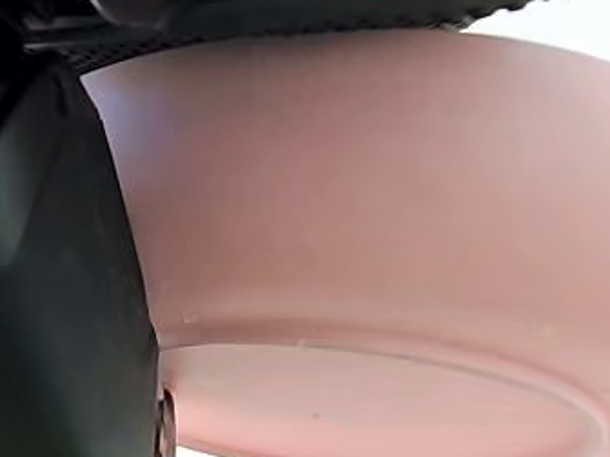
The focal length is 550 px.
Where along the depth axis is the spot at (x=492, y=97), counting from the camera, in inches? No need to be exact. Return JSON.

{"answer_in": 3}

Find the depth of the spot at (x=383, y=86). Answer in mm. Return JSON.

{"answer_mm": 81}

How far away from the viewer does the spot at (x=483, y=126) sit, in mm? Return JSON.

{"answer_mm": 81}

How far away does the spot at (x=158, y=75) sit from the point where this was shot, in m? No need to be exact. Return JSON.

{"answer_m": 0.08}

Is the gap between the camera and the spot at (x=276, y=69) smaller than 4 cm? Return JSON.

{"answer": false}

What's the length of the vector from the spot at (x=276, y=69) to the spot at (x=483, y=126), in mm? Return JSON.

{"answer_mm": 30}

